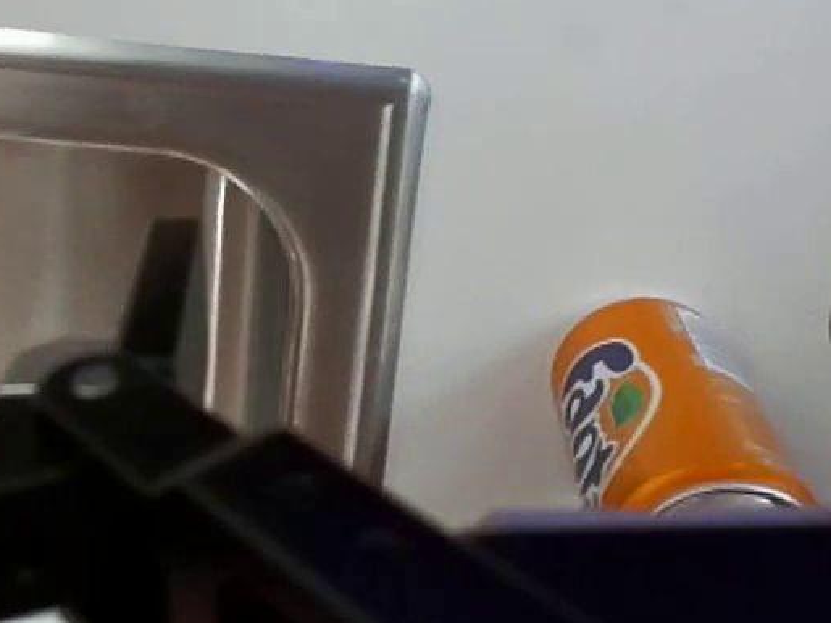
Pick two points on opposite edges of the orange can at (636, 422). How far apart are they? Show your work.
Physical size ≈ 5.3 cm
Edges: (569, 440), (750, 393)
Size in pixels = sqrt((750 - 569)^2 + (440 - 393)^2) = 187 px
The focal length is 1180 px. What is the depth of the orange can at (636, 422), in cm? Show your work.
Depth = focal length * physical size / size in pixels = 1180 * 5.3 / 187 = 33.4 cm
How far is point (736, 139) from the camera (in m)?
0.372
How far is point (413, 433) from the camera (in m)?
0.409
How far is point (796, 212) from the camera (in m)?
0.377
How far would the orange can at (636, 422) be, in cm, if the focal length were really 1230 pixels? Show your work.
Depth = focal length * physical size / size in pixels = 1230 * 5.3 / 187 = 34.9 cm
